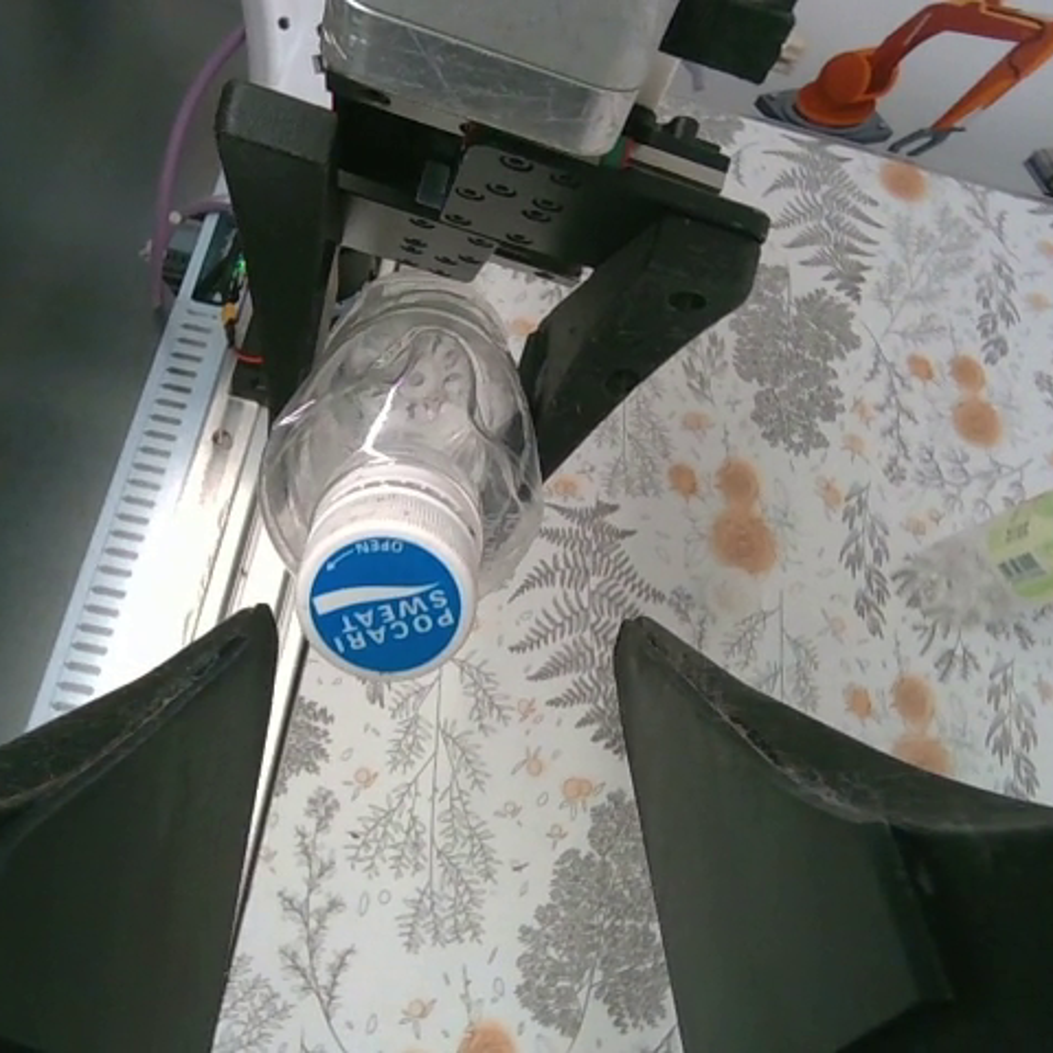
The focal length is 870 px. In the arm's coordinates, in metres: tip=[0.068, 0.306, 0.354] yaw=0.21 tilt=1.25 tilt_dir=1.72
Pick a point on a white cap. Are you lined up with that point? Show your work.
White cap: pixel (389, 591)
Spot straight below the gripper: (443, 634)
Gap right in the image ≈ -0.012 m
Gap up in the image ≈ 0.003 m
Image right, in the arm's axes = (cos(yaw), sin(yaw)) = (cos(0.21), sin(0.21)) = (0.978, 0.208)
Image up, in the arm's axes = (-sin(yaw), cos(yaw)) = (-0.208, 0.978)
Move = gap right × image right + gap up × image up = -0.012 × (0.978, 0.208) + 0.003 × (-0.208, 0.978) = (-0.012, 0.000) m
Goal = tip + move = (0.068, 0.306) + (-0.012, 0.000) = (0.056, 0.306) m
Distance to move = √((-0.012)² + 0.000²) = 0.012 m
Lined up (within 0.02 m)? 0.012 < 0.02, so yes
